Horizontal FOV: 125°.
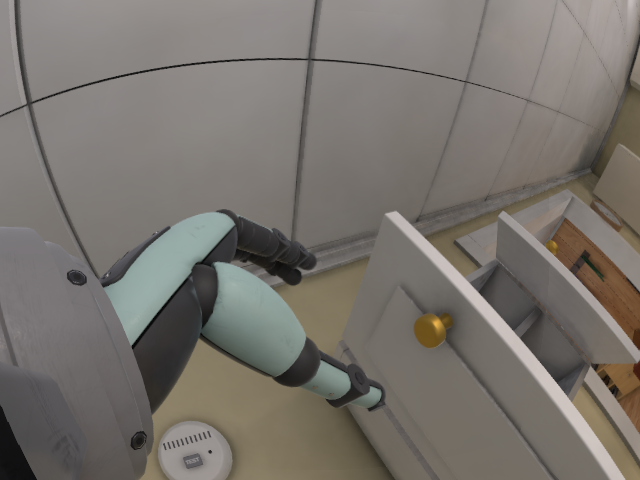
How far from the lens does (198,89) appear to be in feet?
1.126

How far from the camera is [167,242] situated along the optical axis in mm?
75

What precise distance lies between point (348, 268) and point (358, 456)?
1.450 ft

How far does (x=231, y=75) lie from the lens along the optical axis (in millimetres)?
353

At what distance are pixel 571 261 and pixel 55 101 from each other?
4092 mm

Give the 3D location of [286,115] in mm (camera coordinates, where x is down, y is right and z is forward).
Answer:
(-200, -54, 439)

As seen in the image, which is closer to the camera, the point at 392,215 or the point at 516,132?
the point at 392,215

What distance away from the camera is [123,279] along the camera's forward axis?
0.057 metres

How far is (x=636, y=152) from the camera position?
1.583 m

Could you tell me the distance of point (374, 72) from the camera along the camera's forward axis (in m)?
0.455

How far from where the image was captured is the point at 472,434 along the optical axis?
0.202m

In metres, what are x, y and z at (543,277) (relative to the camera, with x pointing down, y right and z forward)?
(0.068, 0.402, 0.418)

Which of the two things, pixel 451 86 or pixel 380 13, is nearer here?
pixel 380 13

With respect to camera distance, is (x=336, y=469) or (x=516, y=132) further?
(x=516, y=132)

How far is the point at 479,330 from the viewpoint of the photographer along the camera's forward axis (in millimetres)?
191

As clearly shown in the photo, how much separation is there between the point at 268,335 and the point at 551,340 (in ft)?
2.321

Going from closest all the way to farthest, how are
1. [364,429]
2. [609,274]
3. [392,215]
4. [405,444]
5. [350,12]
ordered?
[392,215] → [405,444] → [350,12] → [364,429] → [609,274]

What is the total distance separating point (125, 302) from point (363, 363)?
0.369 metres

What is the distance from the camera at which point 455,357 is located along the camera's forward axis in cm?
21.3

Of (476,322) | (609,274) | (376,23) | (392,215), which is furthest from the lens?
(609,274)

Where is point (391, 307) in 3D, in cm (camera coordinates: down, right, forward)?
(6.7, 7.1, 28.1)

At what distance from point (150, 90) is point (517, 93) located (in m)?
0.962

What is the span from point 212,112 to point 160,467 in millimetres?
572
